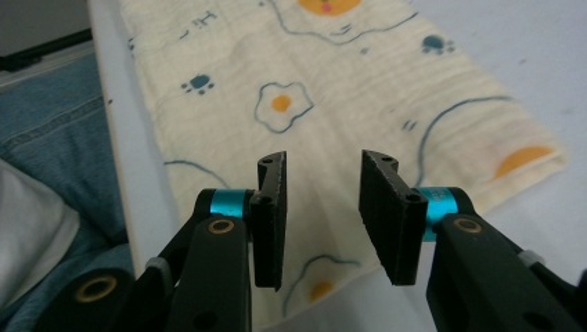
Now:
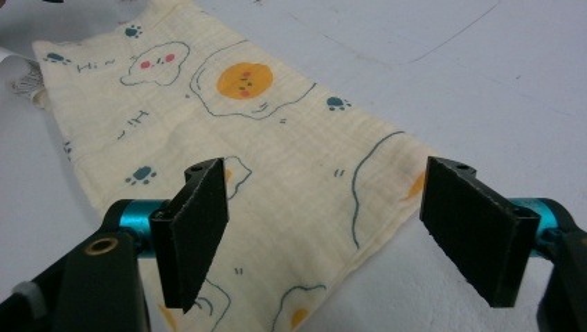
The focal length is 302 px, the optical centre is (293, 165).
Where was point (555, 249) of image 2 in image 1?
on the gripper
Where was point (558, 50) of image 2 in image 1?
out of view
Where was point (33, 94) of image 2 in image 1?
out of view
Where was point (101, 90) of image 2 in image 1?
out of view
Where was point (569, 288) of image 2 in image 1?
on the gripper
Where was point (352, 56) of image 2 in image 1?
out of view
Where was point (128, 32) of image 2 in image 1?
out of view
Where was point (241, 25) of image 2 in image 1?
out of view
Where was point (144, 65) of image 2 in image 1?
out of view
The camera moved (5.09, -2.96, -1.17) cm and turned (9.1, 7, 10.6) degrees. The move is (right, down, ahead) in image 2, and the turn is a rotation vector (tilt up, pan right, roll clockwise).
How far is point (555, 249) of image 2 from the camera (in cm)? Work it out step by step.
Match in image 1: it moves with the camera, so can't triangulate
Depth by eye ≈ 6.4 cm
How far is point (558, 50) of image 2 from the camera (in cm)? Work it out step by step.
Match in image 1: out of view, so can't triangulate
Depth by eye ≈ 19.8 cm
